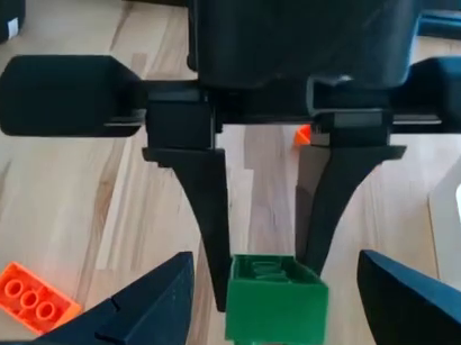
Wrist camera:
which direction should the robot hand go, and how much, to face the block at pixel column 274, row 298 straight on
0.0 inches left / 0.6 inches down
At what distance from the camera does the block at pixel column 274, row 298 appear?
4.6 inches
